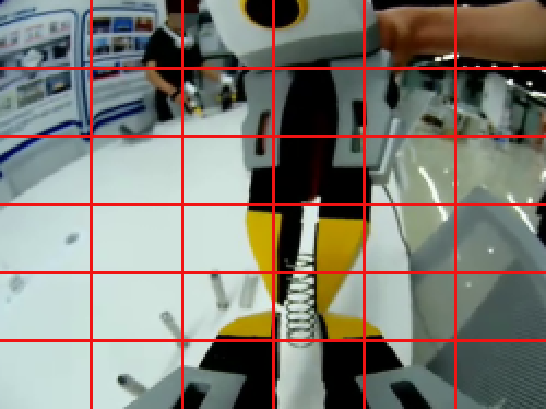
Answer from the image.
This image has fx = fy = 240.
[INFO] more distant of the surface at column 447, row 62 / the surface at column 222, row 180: The surface at column 447, row 62.
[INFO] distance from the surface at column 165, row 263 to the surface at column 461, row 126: 5.52 m.
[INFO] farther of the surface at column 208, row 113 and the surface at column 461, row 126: The surface at column 461, row 126.
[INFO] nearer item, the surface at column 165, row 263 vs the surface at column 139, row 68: The surface at column 165, row 263.
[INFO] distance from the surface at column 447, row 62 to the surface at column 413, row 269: 6.69 m.
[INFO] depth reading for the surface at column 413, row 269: 0.32 m.
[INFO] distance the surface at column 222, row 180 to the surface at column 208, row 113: 0.97 m.
